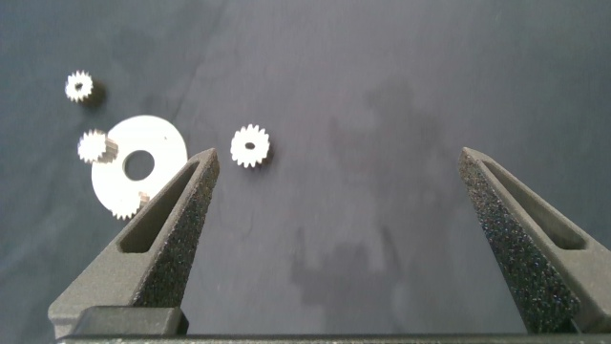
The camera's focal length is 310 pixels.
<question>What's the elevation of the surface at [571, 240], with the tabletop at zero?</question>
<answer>about 309 mm</answer>
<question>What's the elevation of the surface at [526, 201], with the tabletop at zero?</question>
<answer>about 298 mm</answer>
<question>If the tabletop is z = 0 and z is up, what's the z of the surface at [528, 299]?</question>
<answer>about 306 mm</answer>
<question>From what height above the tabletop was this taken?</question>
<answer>about 399 mm</answer>
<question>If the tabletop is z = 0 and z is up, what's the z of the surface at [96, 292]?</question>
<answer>about 335 mm</answer>
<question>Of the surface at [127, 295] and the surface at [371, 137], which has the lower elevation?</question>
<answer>the surface at [371, 137]</answer>
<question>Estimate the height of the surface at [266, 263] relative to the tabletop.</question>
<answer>about 0 mm</answer>
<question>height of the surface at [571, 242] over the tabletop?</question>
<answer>about 309 mm</answer>
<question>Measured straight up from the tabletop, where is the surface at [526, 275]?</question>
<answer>about 306 mm</answer>
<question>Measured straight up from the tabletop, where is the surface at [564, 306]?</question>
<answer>about 319 mm</answer>
